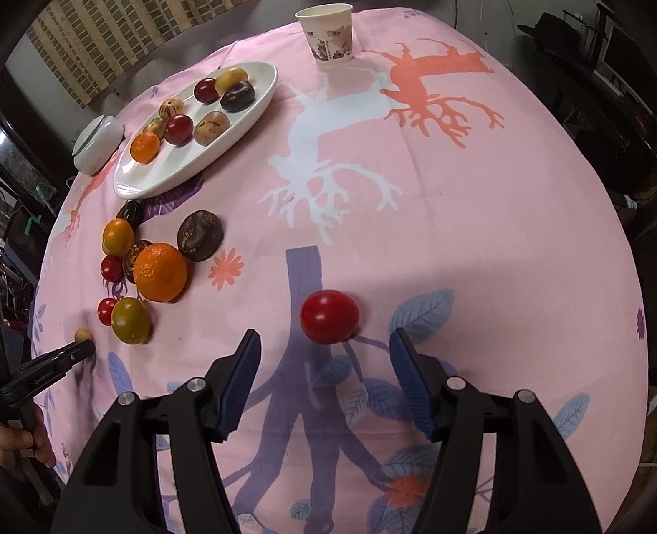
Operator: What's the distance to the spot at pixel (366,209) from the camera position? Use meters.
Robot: Approximately 0.175 m
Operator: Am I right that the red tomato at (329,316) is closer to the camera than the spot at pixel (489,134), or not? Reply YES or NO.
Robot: YES
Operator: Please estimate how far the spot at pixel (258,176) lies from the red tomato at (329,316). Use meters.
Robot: Approximately 0.148 m
